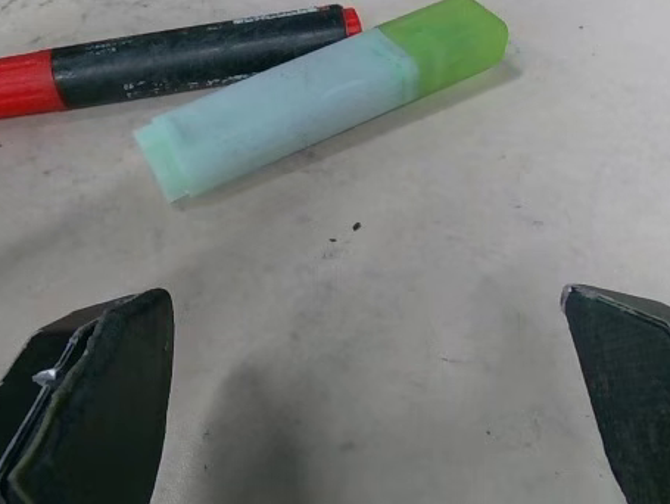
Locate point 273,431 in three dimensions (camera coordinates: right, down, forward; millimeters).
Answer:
(-12, 35, 114)

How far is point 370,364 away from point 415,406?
0.012m

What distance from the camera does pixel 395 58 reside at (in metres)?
0.163

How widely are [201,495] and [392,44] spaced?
0.419 feet

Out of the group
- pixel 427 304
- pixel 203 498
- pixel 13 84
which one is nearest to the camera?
pixel 203 498

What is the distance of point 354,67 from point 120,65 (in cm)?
6.8

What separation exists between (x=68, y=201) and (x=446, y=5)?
12.5 cm

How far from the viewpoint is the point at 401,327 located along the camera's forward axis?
0.128m

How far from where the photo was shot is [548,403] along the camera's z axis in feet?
0.389

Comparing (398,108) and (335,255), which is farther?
(398,108)

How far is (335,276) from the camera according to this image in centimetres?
13.6

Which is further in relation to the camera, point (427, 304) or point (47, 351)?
point (427, 304)

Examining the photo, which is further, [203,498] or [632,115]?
[632,115]

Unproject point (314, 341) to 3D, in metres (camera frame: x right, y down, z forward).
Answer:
(-0.005, 0.019, 0.126)

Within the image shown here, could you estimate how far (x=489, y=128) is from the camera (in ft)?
0.548

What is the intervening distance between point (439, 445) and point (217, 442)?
4.3 centimetres

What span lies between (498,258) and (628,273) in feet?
0.096

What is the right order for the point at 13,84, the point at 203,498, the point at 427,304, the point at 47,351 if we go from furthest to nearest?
the point at 13,84, the point at 427,304, the point at 203,498, the point at 47,351

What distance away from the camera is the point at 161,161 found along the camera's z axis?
14.7 centimetres

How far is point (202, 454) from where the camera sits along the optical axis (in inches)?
4.33

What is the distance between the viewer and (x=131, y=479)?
75 millimetres

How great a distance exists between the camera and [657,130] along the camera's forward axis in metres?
0.167

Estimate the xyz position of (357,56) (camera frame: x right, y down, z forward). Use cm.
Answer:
(0.6, -5.5, 16.4)
